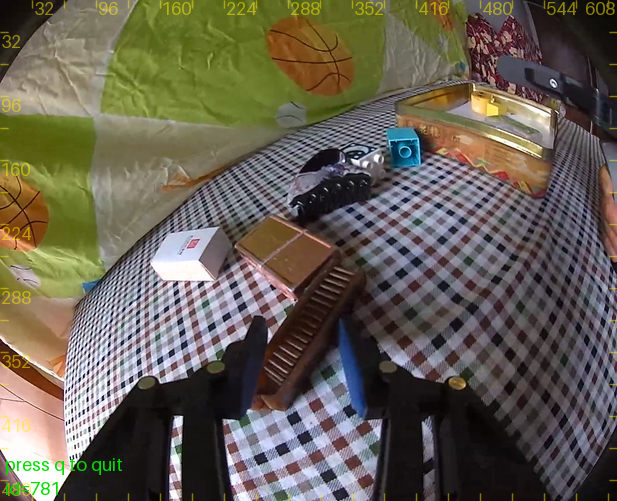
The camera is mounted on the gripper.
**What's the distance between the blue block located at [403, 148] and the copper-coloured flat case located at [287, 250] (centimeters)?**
approximately 16 cm

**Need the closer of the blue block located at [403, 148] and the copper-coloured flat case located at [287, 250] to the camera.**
the copper-coloured flat case

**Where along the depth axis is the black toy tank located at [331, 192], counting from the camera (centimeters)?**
approximately 18 cm

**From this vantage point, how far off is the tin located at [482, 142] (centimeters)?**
approximately 15 cm

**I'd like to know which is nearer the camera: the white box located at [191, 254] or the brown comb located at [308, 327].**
the brown comb

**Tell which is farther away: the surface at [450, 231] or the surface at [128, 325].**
the surface at [128, 325]

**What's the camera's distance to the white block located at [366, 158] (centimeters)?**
approximately 19 cm

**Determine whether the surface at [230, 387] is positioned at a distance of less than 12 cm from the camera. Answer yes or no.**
yes

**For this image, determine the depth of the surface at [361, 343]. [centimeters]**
approximately 9 cm

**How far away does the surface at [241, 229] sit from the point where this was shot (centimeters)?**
approximately 23 cm

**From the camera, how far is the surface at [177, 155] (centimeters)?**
approximately 28 cm

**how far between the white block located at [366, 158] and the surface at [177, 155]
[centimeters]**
approximately 26 cm

